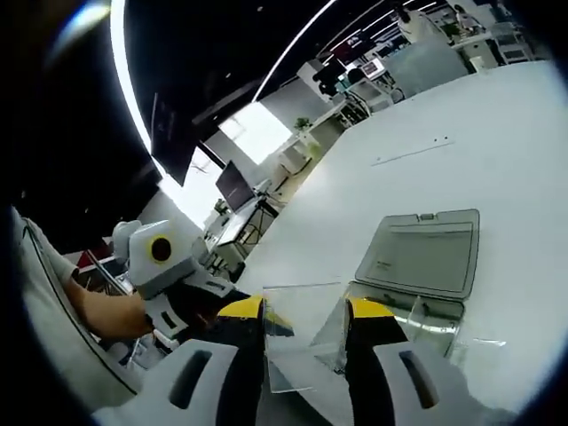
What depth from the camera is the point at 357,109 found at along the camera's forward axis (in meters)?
3.370

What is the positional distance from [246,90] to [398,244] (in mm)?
5043

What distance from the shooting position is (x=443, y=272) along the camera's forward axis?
6.91 inches

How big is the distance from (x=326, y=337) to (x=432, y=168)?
0.397 m

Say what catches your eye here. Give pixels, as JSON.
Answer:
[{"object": "clear plastic guide fixture", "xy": [404, 317]}, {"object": "clear flat divider", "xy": [303, 343]}]

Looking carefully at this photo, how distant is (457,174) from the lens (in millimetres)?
251

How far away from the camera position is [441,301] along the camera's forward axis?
134 millimetres

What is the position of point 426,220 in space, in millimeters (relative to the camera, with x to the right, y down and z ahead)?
(183, 7, 224)

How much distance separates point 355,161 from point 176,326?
0.706 m

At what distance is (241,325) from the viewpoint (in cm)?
7.1

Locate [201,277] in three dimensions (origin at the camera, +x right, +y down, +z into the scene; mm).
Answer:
(-103, 65, 173)

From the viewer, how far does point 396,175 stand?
1.343 feet

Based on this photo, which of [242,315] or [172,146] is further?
[172,146]

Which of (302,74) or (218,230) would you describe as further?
(302,74)

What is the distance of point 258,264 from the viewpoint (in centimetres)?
64.8

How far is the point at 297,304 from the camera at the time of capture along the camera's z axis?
9.7 centimetres

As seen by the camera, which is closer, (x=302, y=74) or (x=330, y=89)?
(x=330, y=89)

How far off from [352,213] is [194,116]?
4109mm
